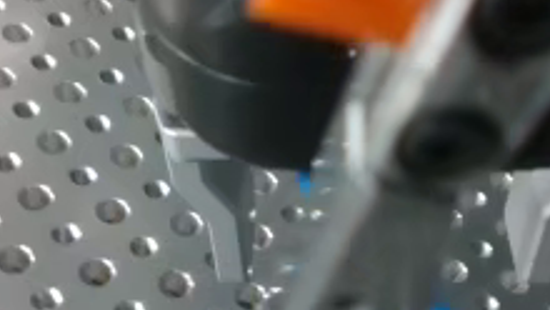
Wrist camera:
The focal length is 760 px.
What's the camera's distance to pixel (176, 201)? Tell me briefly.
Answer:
From the viewpoint of this photo, pixel (176, 201) is 0.216 m away.
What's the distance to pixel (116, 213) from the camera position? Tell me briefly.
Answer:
The distance from the camera to pixel (116, 213) is 0.212 m.
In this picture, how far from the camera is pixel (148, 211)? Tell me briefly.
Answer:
From where the picture was taken, pixel (148, 211) is about 0.212 m away.
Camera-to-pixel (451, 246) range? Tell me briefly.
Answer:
Pixel (451, 246) lies at roughly 0.227 m from the camera.
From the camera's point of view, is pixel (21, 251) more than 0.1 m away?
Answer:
yes
